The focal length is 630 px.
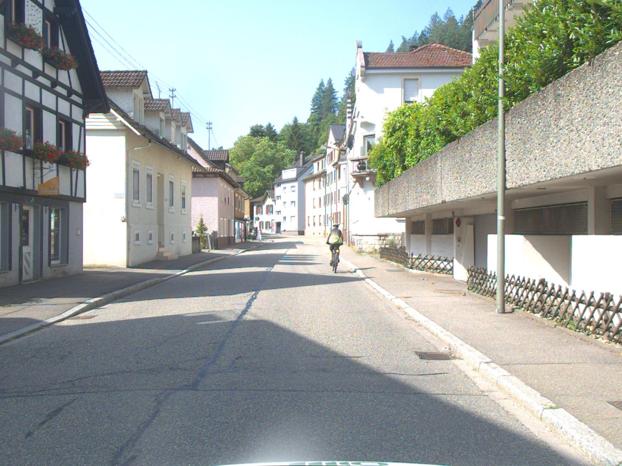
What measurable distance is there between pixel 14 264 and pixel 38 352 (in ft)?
28.6

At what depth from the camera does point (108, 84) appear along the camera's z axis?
2546cm

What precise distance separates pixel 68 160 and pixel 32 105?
6.74 feet

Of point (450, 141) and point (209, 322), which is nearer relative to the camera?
point (209, 322)

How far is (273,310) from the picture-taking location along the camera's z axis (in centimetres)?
1169

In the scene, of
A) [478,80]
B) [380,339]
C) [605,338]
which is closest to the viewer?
[605,338]

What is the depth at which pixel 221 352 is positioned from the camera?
7.73 metres

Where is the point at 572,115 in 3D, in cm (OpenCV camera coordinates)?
(350, -149, 842)

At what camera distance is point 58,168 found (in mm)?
18791

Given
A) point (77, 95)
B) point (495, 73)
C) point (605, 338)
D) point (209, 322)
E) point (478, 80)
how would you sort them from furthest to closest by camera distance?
point (77, 95) > point (478, 80) > point (495, 73) > point (209, 322) > point (605, 338)

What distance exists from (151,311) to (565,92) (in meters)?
8.42

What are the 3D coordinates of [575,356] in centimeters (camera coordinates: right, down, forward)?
(303, 135, 720)

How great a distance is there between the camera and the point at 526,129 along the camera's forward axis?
10.1 meters

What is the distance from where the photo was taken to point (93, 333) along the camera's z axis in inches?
395

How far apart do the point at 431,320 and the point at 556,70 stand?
166 inches

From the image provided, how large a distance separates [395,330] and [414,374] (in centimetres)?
293

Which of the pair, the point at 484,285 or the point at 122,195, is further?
the point at 122,195

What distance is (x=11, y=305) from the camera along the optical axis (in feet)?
42.5

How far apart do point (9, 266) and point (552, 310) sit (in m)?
13.0

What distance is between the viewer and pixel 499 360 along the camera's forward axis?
23.2 feet

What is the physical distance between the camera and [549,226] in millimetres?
13843

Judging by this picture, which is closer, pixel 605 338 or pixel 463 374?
pixel 463 374

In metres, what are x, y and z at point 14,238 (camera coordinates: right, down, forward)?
(-7.67, 0.13, 16.19)
